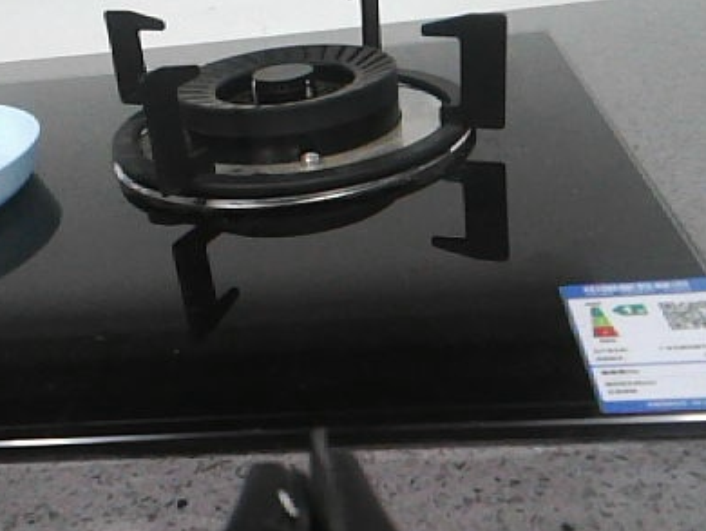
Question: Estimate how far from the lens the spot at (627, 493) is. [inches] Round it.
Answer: I'd estimate 8 inches.

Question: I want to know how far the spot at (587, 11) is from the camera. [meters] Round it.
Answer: Its depth is about 0.66 meters.

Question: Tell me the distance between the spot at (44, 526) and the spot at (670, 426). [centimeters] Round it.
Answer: Close to 16 centimeters.

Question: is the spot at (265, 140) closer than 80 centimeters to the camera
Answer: yes

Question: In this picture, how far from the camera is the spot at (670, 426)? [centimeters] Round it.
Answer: Its depth is about 23 centimeters.

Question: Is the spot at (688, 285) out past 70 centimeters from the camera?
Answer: no

